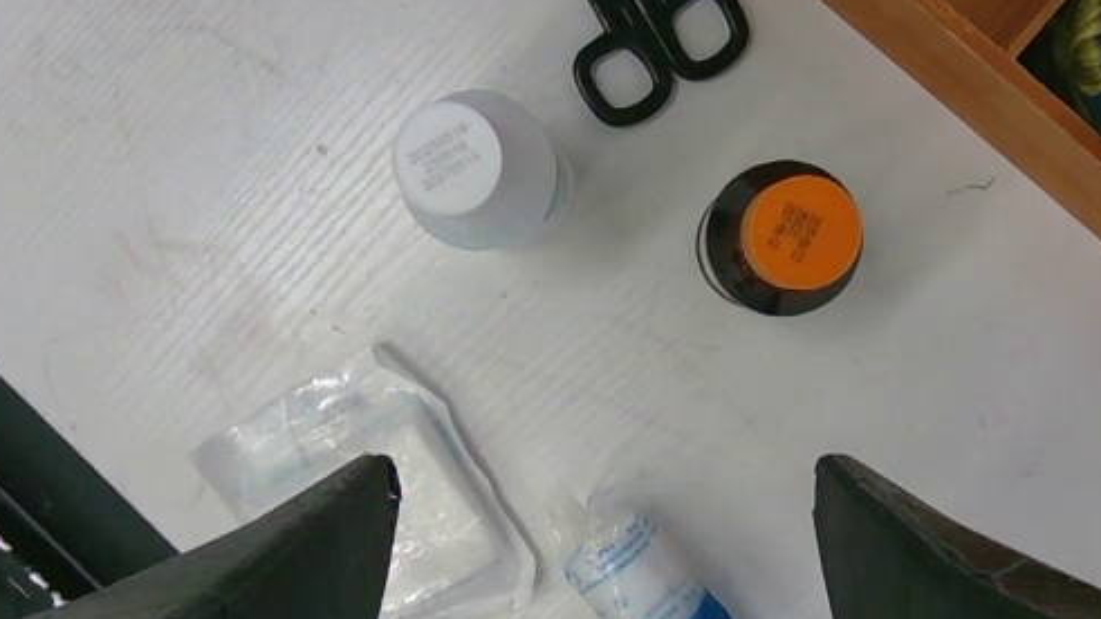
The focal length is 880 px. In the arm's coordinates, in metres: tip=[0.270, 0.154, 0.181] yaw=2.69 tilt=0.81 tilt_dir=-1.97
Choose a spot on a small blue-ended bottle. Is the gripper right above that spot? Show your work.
Small blue-ended bottle: pixel (671, 617)
Going straight down, the gripper lands at: (628, 379)
Error right in the picture ≈ 0.016 m
Error up in the picture ≈ -0.079 m
Picture right, in the arm's axes = (cos(yaw), sin(yaw)) = (cos(2.69), sin(2.69)) = (-0.900, 0.436)
Picture up, in the arm's axes = (-sin(yaw), cos(yaw)) = (-0.436, -0.900)
Move = error right × picture right + error up × picture up = 0.016 × (-0.900, 0.436) + (-0.079) × (-0.436, -0.900) = (0.020, 0.078) m
New position = tip + move = (0.270, 0.154) + (0.020, 0.078) = (0.290, 0.232) m
Distance to move = √(0.020² + 0.078²) = 0.081 m
Lined up (within 0.02 m)? 0.081 ≥ 0.02, so no
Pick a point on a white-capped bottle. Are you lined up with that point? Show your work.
White-capped bottle: pixel (474, 167)
Going straight down, the gripper lands at: (628, 379)
Error right in the picture ≈ -0.036 m
Error up in the picture ≈ 0.063 m
Picture right, in the arm's axes = (cos(yaw), sin(yaw)) = (cos(2.69), sin(2.69)) = (-0.900, 0.436)
Picture up, in the arm's axes = (-sin(yaw), cos(yaw)) = (-0.436, -0.900)
Move = error right × picture right + error up × picture up = -0.036 × (-0.900, 0.436) + 0.063 × (-0.436, -0.900) = (0.005, -0.072) m
New position = tip + move = (0.270, 0.154) + (0.005, -0.072) = (0.275, 0.082) m
Distance to move = √(0.005² + (-0.072)²) = 0.072 m
Lined up (within 0.02 m)? 0.072 ≥ 0.02, so no
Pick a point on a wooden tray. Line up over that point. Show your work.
Wooden tray: pixel (1021, 102)
Going straight down, the gripper lands at: (628, 379)
Error right in the picture ≈ 0.120 m
Error up in the picture ≈ 0.089 m
Picture right, in the arm's axes = (cos(yaw), sin(yaw)) = (cos(2.69), sin(2.69)) = (-0.900, 0.436)
Picture up, in the arm's axes = (-sin(yaw), cos(yaw)) = (-0.436, -0.900)
Move = error right × picture right + error up × picture up = 0.120 × (-0.900, 0.436) + 0.089 × (-0.436, -0.900) = (-0.147, -0.028) m
New position = tip + move = (0.270, 0.154) + (-0.147, -0.028) = (0.123, 0.126) m
Distance to move = √((-0.147)² + (-0.028)²) = 0.150 m
Lined up before the move (within 0.02 m)? 0.150 ≥ 0.02, so no
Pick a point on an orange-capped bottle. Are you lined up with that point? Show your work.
Orange-capped bottle: pixel (783, 238)
Going straight down, the gripper lands at: (628, 379)
Error right in the picture ≈ 0.042 m
Error up in the picture ≈ 0.045 m
Picture right, in the arm's axes = (cos(yaw), sin(yaw)) = (cos(2.69), sin(2.69)) = (-0.900, 0.436)
Picture up, in the arm's axes = (-sin(yaw), cos(yaw)) = (-0.436, -0.900)
Move = error right × picture right + error up × picture up = 0.042 × (-0.900, 0.436) + 0.045 × (-0.436, -0.900) = (-0.057, -0.022) m
New position = tip + move = (0.270, 0.154) + (-0.057, -0.022) = (0.213, 0.132) m
Distance to move = √((-0.057)² + (-0.022)²) = 0.061 m
Lined up (within 0.02 m)? 0.061 ≥ 0.02, so no
